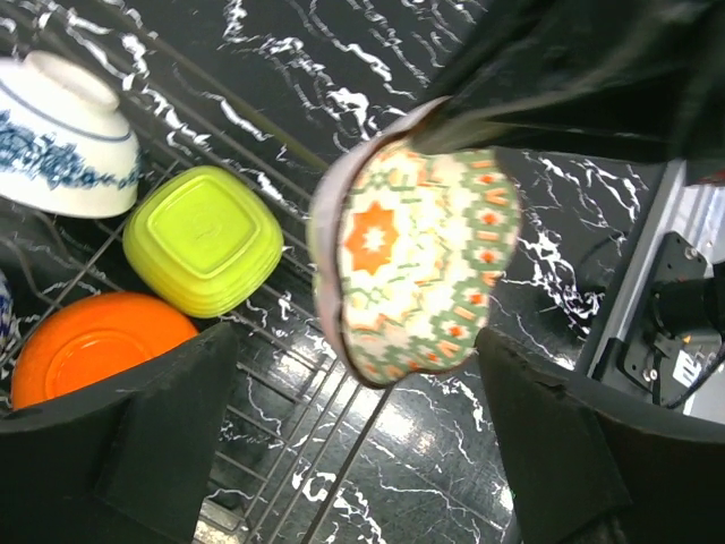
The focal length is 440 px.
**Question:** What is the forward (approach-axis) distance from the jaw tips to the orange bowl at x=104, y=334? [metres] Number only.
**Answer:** 0.059

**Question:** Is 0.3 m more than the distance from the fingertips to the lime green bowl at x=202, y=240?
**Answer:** yes

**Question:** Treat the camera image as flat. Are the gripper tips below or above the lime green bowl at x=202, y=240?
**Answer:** below

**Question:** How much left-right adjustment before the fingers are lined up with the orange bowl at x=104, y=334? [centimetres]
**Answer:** left by 15.3

